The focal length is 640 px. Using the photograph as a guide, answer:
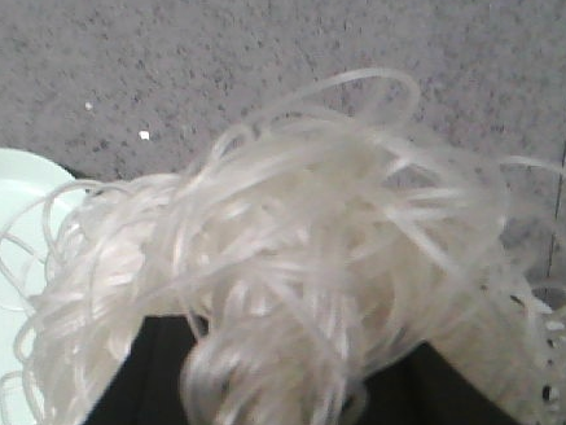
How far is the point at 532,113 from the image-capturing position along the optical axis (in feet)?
0.967

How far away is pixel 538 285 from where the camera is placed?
0.235 m

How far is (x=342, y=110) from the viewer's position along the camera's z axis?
0.318 m

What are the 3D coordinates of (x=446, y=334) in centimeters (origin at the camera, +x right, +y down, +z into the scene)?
(2.7, 2.0, 10.8)

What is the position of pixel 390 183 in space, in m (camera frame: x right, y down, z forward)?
(0.023, -0.006, 0.135)

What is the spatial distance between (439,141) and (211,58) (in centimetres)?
13.8

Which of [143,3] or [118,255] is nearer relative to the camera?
[118,255]

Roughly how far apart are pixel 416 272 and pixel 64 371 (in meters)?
0.076

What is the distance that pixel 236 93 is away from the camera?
337 mm

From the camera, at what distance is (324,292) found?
0.101m

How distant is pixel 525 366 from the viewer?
12.3 centimetres

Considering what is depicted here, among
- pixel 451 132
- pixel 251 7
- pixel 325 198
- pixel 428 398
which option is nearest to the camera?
pixel 428 398

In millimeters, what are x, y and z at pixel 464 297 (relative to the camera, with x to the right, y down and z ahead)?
(31, 15, 113)

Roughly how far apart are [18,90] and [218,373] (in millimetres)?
335

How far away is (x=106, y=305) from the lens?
123 millimetres

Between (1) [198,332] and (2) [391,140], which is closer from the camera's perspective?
(1) [198,332]

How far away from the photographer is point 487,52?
0.317 meters

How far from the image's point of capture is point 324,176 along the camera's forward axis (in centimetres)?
11.7

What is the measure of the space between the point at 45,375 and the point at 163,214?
1.91 inches

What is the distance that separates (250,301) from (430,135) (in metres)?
0.214

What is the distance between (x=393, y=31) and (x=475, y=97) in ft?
0.201

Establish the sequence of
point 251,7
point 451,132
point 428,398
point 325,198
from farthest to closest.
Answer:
1. point 251,7
2. point 451,132
3. point 325,198
4. point 428,398

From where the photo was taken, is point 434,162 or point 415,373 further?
point 434,162
